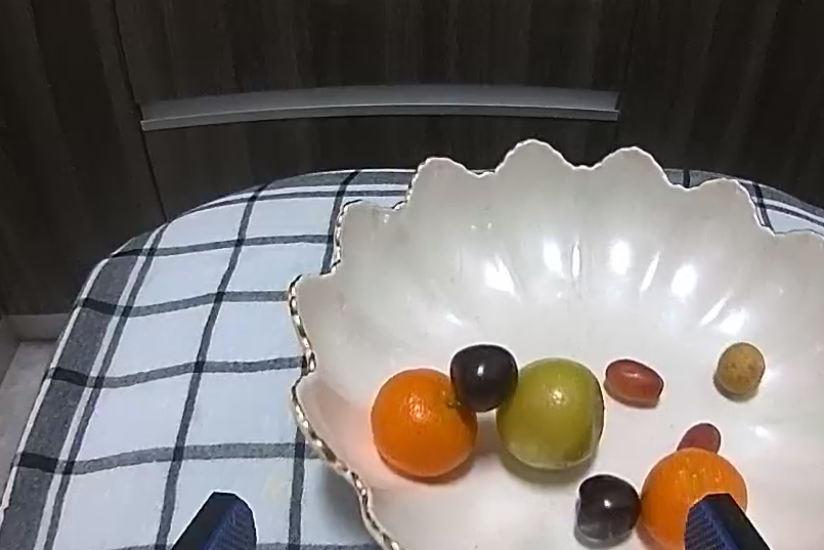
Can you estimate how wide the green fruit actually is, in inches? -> 2 inches
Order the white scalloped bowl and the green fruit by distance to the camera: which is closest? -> the green fruit
